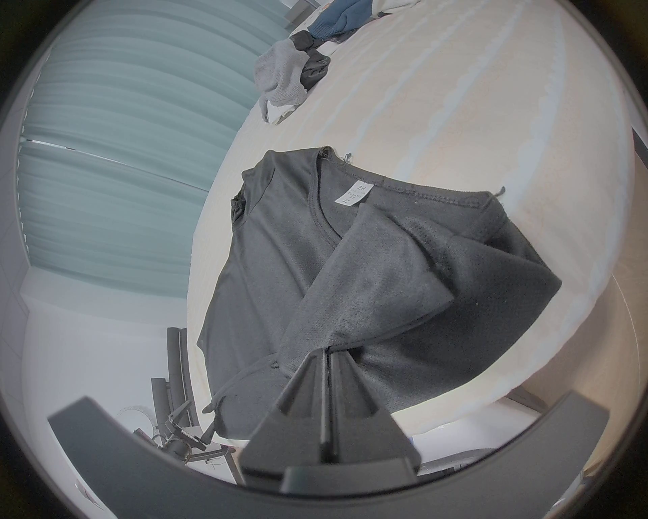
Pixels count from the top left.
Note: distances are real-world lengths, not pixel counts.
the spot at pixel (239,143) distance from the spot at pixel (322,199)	85.5 cm.
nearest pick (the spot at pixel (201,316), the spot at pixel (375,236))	The spot at pixel (375,236).
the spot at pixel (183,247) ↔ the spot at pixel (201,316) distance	154.8 cm.
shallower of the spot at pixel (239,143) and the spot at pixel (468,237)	The spot at pixel (468,237).
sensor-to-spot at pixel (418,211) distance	10.7 cm.
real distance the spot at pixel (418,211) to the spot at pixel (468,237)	3.8 cm.
